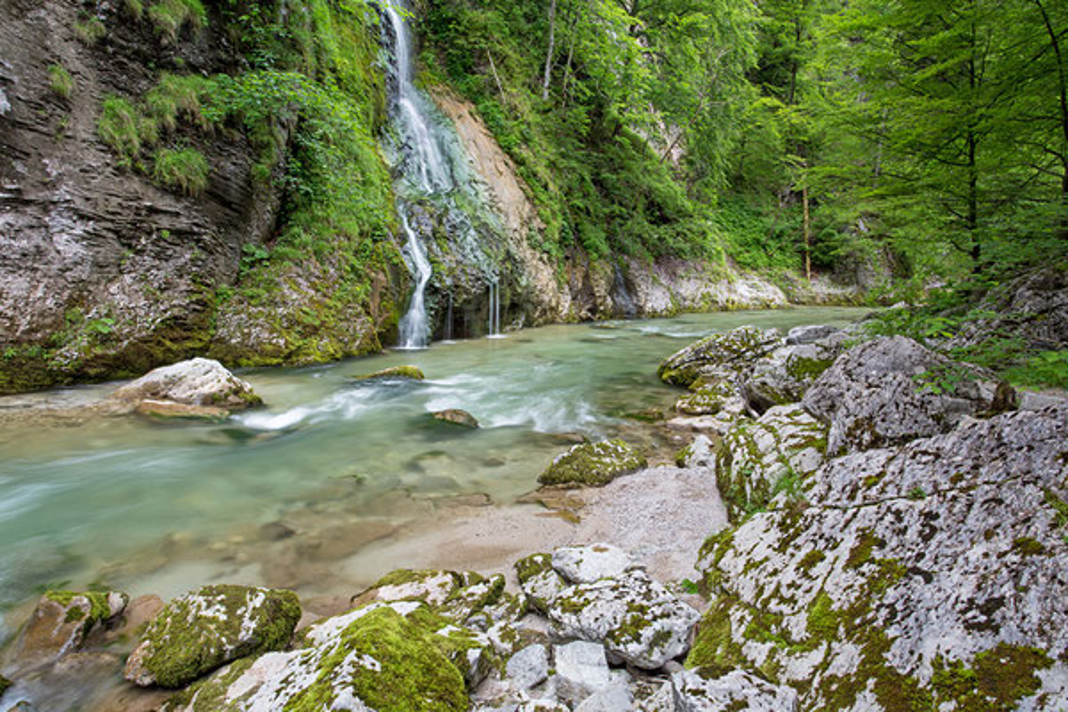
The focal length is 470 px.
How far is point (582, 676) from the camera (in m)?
1.943
